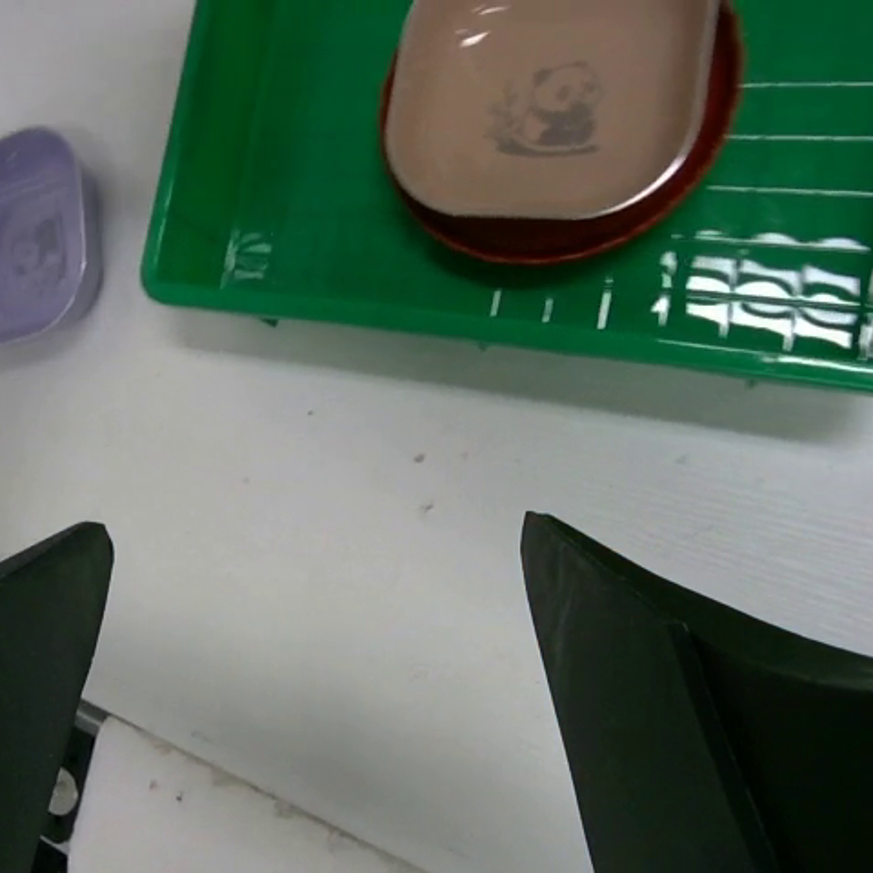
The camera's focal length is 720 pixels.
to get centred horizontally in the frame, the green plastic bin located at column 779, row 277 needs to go left.
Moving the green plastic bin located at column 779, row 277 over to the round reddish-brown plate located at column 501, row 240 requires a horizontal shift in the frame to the left.
